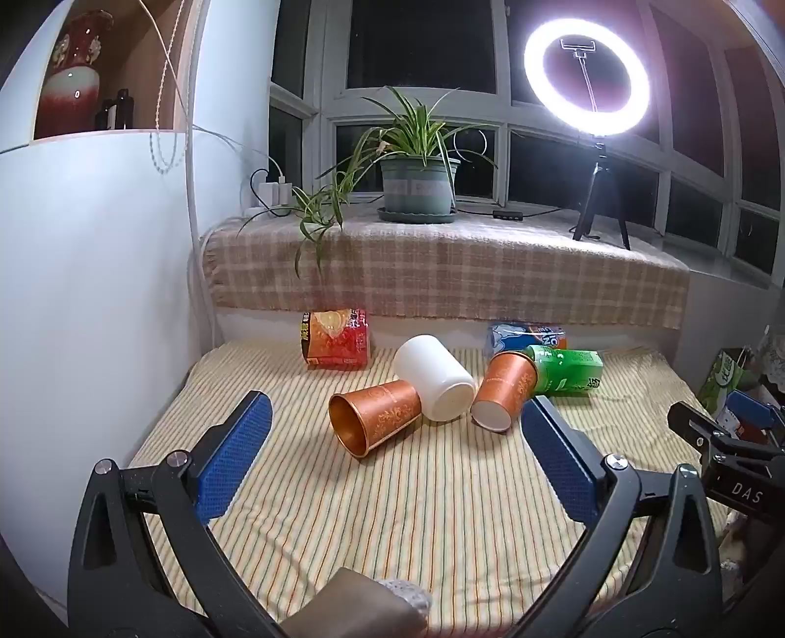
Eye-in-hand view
The way the white cup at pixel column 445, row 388 must go, vertically in the frame, to land at the striped cloth at pixel column 454, row 508 is down.
the depth move for the striped cloth at pixel column 454, row 508 to reach the green bottle, relative to the camera, is farther
Toward the striped cloth at pixel column 454, row 508, the green bottle must move in the image in this vertical direction: down.
Answer: to be horizontally centred in the photo, the green bottle moves left.
